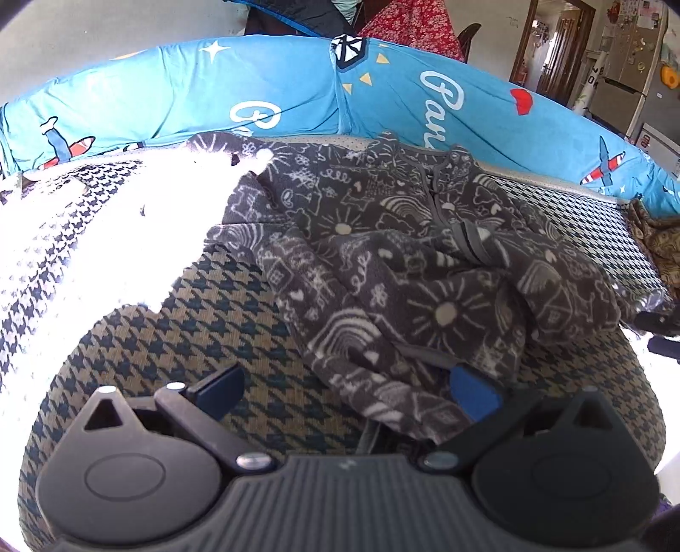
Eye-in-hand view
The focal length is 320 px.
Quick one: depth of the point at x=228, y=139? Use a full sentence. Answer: The point at x=228, y=139 sits 29.3 centimetres from the camera.
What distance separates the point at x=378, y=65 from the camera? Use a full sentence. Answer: The distance between the lens and the point at x=378, y=65 is 39.4 centimetres.
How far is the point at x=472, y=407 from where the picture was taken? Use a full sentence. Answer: The point at x=472, y=407 sits 10.8 centimetres from the camera.
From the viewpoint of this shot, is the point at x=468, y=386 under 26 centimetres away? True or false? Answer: true
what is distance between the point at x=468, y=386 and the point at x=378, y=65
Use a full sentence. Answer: distance from the point at x=468, y=386 to the point at x=378, y=65 is roughly 47.8 centimetres
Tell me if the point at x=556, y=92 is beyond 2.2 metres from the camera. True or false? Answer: true
